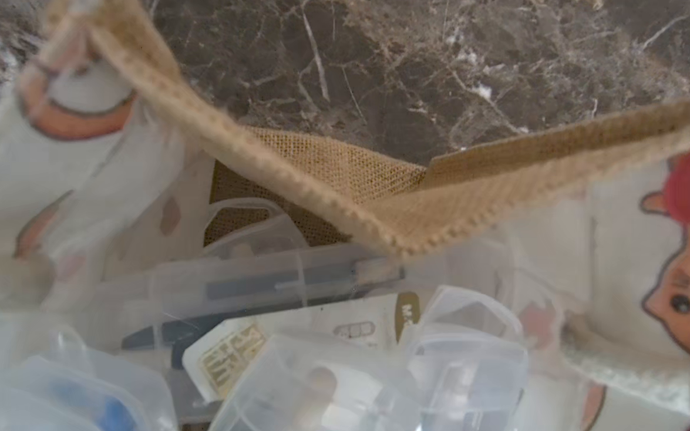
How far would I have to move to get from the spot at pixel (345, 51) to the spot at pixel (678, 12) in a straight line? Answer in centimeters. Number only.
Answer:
20.8
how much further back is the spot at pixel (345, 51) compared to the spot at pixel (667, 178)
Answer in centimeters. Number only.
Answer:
12.9
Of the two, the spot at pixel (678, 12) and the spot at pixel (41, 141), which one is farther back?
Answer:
spot at pixel (678, 12)
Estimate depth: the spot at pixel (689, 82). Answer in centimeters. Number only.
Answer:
26.1
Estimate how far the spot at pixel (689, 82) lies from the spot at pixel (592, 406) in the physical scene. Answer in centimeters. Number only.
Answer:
25.1
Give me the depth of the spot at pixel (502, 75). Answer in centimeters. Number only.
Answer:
23.5
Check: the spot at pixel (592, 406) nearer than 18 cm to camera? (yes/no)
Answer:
yes
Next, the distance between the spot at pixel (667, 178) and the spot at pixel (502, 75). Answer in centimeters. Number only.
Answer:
16.3
